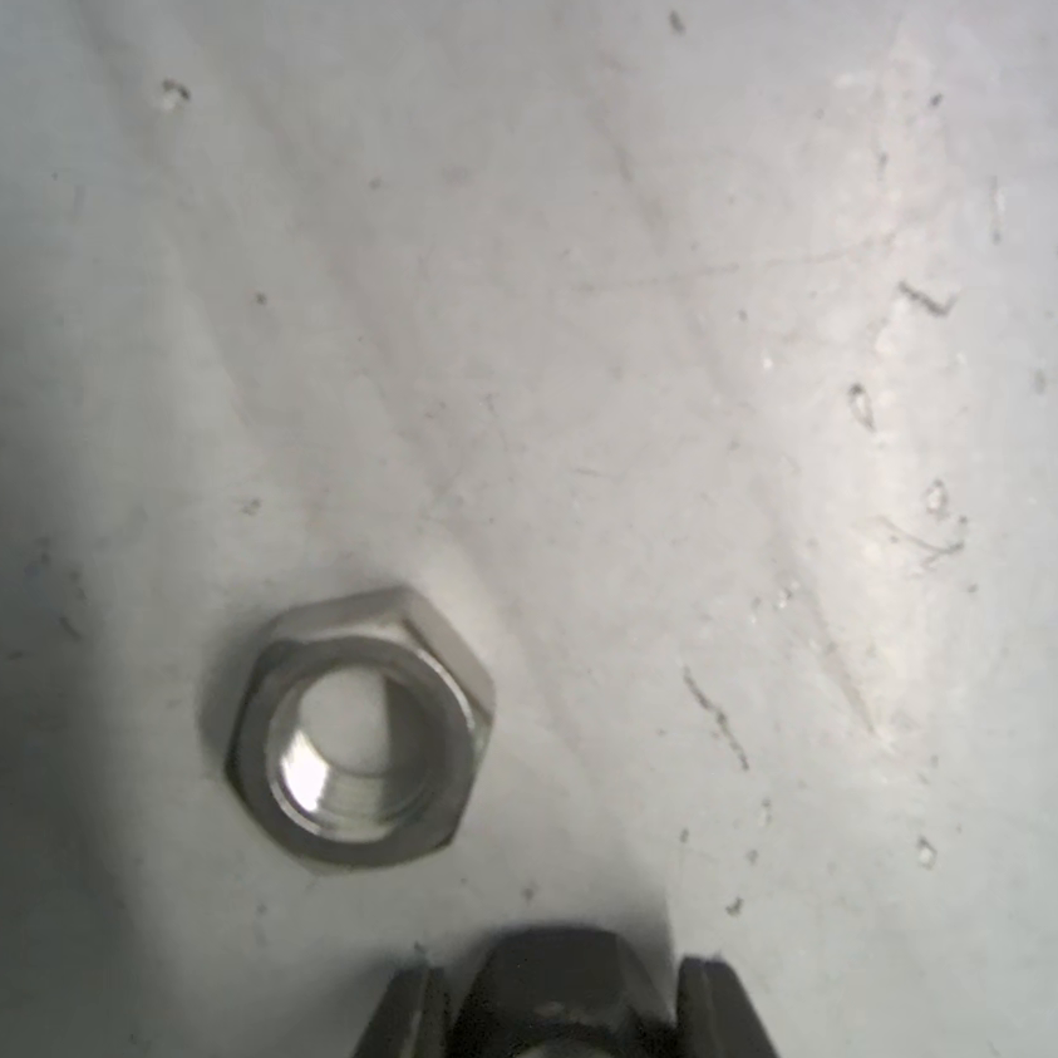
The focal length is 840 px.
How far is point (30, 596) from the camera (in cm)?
8.4
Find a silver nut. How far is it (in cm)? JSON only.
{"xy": [367, 713], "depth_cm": 8.8}
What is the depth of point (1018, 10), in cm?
8.5
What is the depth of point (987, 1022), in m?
0.104
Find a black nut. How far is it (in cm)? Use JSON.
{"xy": [550, 969], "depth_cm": 8.9}
